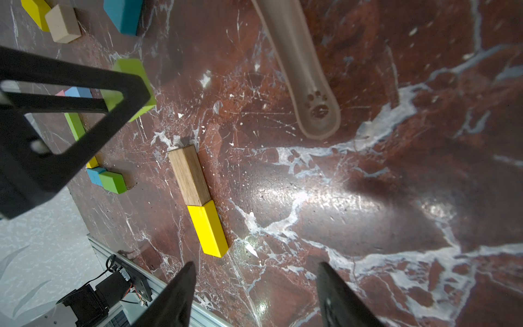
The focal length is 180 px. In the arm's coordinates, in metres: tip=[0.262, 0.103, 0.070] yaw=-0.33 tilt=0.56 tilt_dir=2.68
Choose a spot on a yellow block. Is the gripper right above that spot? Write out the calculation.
Yellow block: pixel (208, 228)
Spot straight below the gripper: (300, 204)
Error right in the picture ≈ -0.093 m
Error up in the picture ≈ -0.054 m
Picture right, in the arm's axes = (cos(yaw), sin(yaw)) = (cos(-0.33), sin(-0.33)) = (0.946, -0.324)
Picture up, in the arm's axes = (-sin(yaw), cos(yaw)) = (0.324, 0.946)
Move = error right × picture right + error up × picture up = -0.093 × (0.946, -0.324) + (-0.054) × (0.324, 0.946) = (-0.105, -0.021) m
Target = tip + move = (0.262, 0.103) + (-0.105, -0.021) = (0.157, 0.082) m
Length of the move = √((-0.105)² + (-0.021)²) = 0.107 m
Lined up (within 0.02 m)? 0.107 ≥ 0.02, so no
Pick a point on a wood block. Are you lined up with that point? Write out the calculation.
Wood block: pixel (189, 177)
Spot straight below the gripper: (300, 204)
Error right in the picture ≈ -0.113 m
Error up in the picture ≈ -0.002 m
Picture right, in the arm's axes = (cos(yaw), sin(yaw)) = (cos(-0.33), sin(-0.33)) = (0.946, -0.324)
Picture up, in the arm's axes = (-sin(yaw), cos(yaw)) = (0.324, 0.946)
Move = error right × picture right + error up × picture up = -0.113 × (0.946, -0.324) + (-0.002) × (0.324, 0.946) = (-0.108, 0.035) m
Target = tip + move = (0.262, 0.103) + (-0.108, 0.035) = (0.154, 0.138) m
Length of the move = √((-0.108)² + 0.035²) = 0.114 m
Lined up (within 0.02 m)? 0.114 ≥ 0.02, so no
